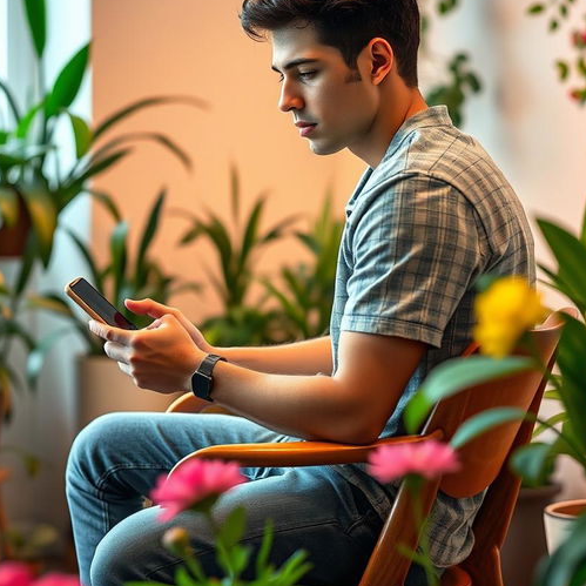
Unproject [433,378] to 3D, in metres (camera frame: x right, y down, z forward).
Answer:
(0.13, 0.08, 1.06)

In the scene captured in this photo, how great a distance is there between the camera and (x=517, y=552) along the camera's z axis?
116 inches

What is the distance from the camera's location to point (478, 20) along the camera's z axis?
337 cm

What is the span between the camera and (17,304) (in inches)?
135

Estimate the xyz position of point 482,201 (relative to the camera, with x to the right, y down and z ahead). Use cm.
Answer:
(27, -13, 163)

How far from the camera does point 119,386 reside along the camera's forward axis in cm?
333

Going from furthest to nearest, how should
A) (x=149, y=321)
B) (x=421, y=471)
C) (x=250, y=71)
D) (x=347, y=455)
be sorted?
(x=250, y=71) → (x=149, y=321) → (x=347, y=455) → (x=421, y=471)

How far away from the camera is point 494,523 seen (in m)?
1.79

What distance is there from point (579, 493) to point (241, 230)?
148cm

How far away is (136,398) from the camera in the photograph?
3.30 m

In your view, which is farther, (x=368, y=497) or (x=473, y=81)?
(x=473, y=81)

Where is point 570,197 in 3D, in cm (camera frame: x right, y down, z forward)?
(74, -26, 306)

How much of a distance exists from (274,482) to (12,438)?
2.22 m

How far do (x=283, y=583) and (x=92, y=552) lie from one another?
84 cm

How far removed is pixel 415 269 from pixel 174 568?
0.54m

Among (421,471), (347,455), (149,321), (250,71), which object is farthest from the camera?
(250,71)

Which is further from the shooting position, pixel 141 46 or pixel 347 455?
pixel 141 46

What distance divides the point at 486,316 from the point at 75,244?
2.62 metres

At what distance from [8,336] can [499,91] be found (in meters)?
1.61

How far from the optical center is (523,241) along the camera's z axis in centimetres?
171

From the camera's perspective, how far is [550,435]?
269 cm

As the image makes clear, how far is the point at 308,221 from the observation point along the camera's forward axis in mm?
4012

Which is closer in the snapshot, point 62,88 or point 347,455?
point 347,455
